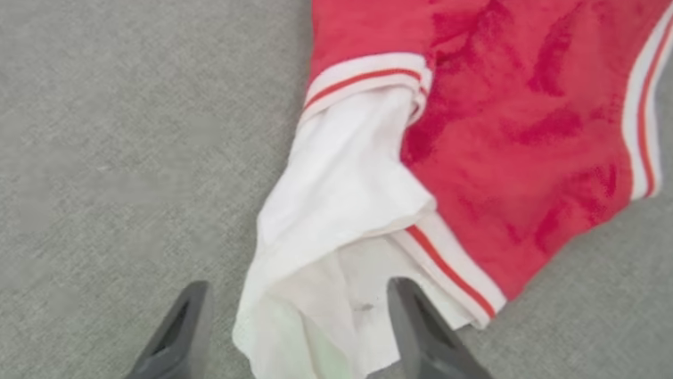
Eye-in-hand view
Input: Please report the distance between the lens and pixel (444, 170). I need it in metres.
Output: 0.18
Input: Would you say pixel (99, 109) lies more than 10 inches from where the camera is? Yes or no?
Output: No
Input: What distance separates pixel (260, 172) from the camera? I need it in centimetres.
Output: 19
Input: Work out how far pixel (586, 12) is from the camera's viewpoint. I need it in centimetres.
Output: 22
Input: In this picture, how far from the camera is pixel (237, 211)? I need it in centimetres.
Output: 19
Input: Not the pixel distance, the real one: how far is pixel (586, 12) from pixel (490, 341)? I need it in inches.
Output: 6
